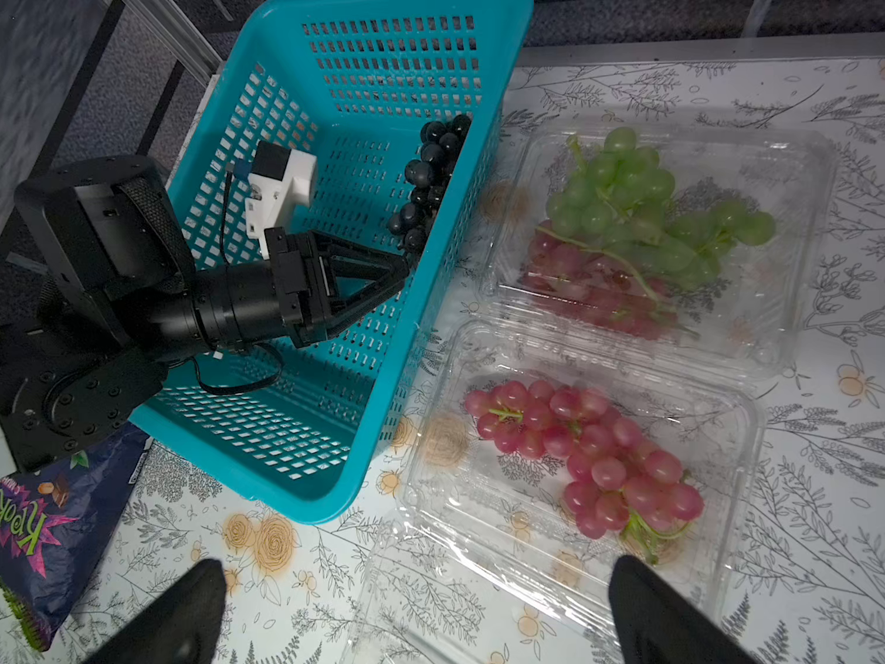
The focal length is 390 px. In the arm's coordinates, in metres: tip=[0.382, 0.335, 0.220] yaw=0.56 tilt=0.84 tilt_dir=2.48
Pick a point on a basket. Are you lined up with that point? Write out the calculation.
Basket: pixel (338, 77)
Spot straight below the gripper: (518, 521)
Gap right in the image ≈ -0.135 m
Gap up in the image ≈ 0.375 m
Image right, in the arm's axes = (cos(yaw), sin(yaw)) = (cos(0.56), sin(0.56)) = (0.847, 0.531)
Image up, in the arm's axes = (-sin(yaw), cos(yaw)) = (-0.531, 0.847)
Move = gap right × image right + gap up × image up = -0.135 × (0.847, 0.531) + 0.375 × (-0.531, 0.847) = (-0.313, 0.246) m
New position = tip + move = (0.382, 0.335) + (-0.313, 0.246) = (0.069, 0.581) m
Length of the move = √((-0.313)² + 0.246²) = 0.398 m
Lined up (within 0.02 m)? 0.398 ≥ 0.02, so no
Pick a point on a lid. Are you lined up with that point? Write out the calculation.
Lid: pixel (714, 309)
Spot straight below the gripper: (518, 521)
Gap right in the image ≈ 0.140 m
Gap up in the image ≈ 0.128 m
Image right, in the arm's axes = (cos(yaw), sin(yaw)) = (cos(0.56), sin(0.56)) = (0.847, 0.531)
Image up, in the arm's axes = (-sin(yaw), cos(yaw)) = (-0.531, 0.847)
Move = gap right × image right + gap up × image up = 0.140 × (0.847, 0.531) + 0.128 × (-0.531, 0.847) = (0.051, 0.183) m
New position = tip + move = (0.382, 0.335) + (0.051, 0.183) = (0.433, 0.518) m
Length of the move = √(0.051² + 0.183²) = 0.190 m
Lined up (within 0.02 m)? 0.190 ≥ 0.02, so no
